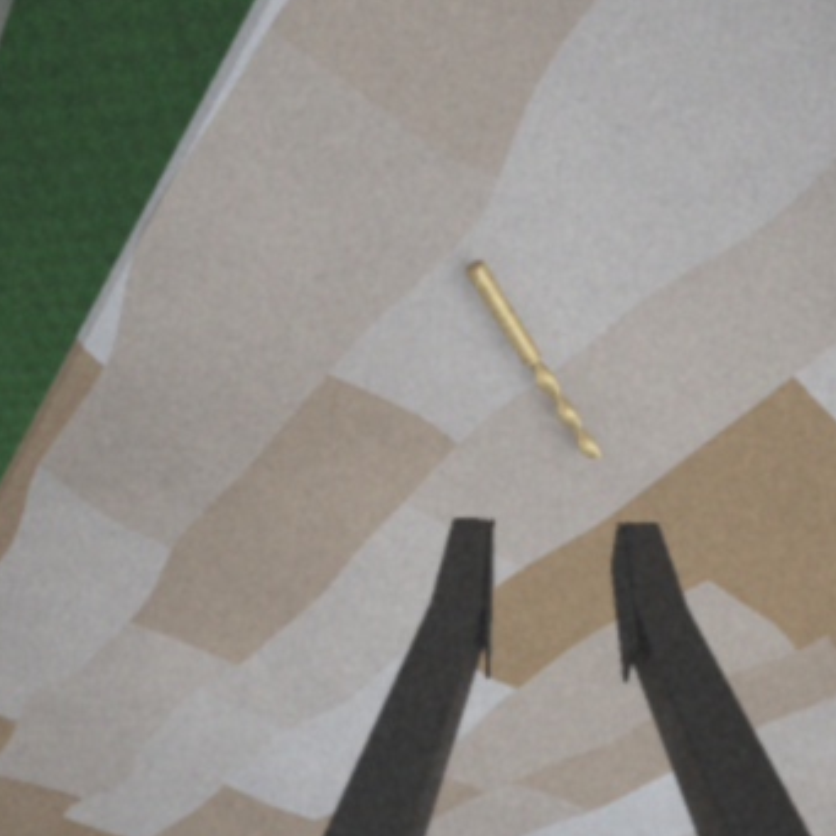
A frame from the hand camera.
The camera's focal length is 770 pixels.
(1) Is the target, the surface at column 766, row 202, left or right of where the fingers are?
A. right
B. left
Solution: A. right
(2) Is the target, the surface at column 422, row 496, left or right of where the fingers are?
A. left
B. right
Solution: A. left
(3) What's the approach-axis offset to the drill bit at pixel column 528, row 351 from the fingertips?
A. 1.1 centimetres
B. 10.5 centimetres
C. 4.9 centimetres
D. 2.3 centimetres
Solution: C. 4.9 centimetres
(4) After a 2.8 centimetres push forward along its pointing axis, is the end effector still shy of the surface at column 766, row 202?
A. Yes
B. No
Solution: A. Yes
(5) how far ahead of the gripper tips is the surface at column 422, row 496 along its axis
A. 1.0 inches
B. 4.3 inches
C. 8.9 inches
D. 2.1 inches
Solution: D. 2.1 inches
